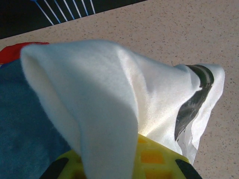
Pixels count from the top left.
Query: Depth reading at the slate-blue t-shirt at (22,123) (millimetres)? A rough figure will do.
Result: Estimated at 209 mm.
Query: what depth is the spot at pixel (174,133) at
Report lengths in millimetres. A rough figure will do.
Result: I'd say 125 mm.
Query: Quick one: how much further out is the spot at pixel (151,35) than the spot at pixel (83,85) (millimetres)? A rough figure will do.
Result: My estimate is 288 mm.
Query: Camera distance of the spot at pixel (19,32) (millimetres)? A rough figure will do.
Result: It's roughly 367 mm from the lens.
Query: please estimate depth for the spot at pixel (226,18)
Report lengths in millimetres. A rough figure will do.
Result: 358 mm or so.
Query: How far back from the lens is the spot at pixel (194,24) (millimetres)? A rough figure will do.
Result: I'd estimate 359 mm.
